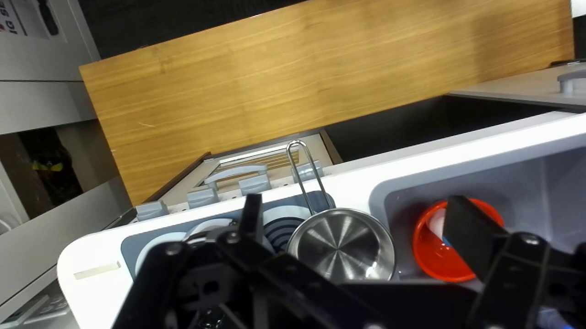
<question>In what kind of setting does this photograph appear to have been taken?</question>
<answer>A toy or miniature kitchen.</answer>
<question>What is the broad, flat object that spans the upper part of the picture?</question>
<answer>A wooden panel.</answer>
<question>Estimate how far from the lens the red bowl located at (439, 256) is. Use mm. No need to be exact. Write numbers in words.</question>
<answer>four hundred twenty-seven millimetres</answer>
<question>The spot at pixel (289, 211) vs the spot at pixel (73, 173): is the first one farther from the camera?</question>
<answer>no</answer>
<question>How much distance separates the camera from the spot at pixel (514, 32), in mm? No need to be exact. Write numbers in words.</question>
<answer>seven hundred ninety millimetres</answer>
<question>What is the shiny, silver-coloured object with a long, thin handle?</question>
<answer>It is a metal pan with a long wire handle.</answer>
